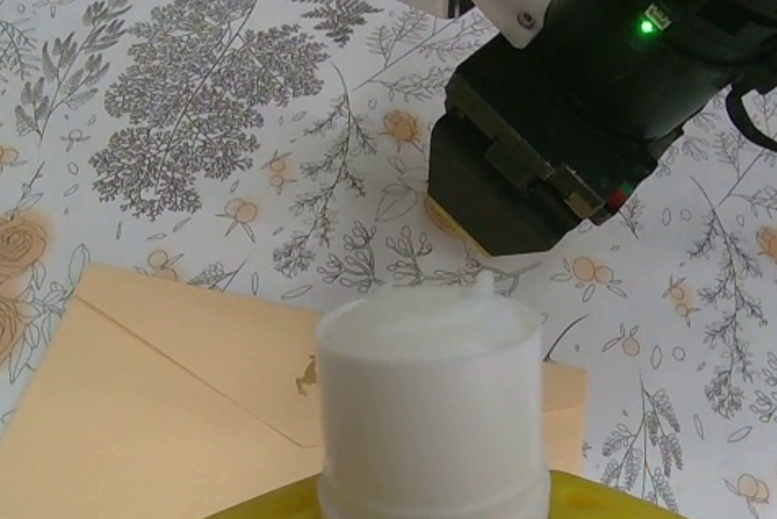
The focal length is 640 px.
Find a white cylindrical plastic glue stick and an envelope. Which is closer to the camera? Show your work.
White cylindrical plastic glue stick: at (434, 480), depth ≈ 5.8 cm
Envelope: at (169, 410), depth ≈ 24.7 cm
Compare the depths: 5.8 < 24.7
Closer to the camera: white cylindrical plastic glue stick
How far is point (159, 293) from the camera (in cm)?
26.9
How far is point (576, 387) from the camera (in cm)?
27.4
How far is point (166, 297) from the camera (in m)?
0.27
